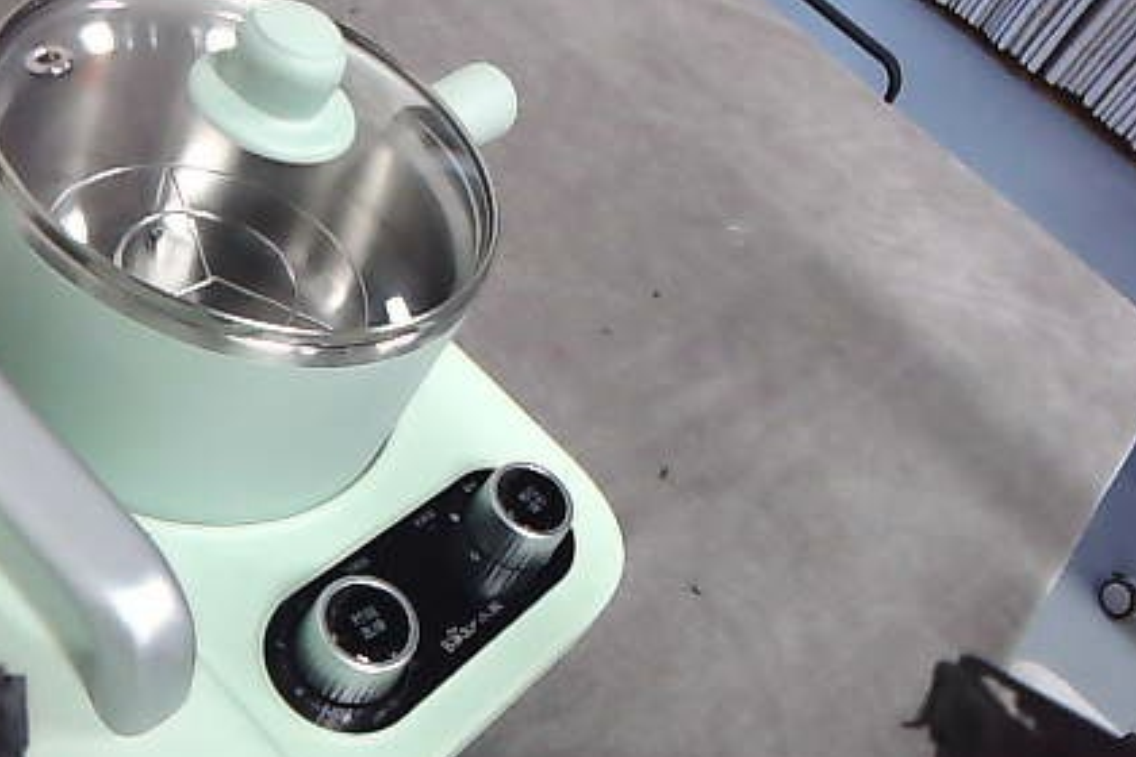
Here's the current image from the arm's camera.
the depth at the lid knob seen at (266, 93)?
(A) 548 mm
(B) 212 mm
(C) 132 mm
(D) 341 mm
(D)
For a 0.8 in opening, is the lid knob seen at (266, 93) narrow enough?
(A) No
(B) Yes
(A)
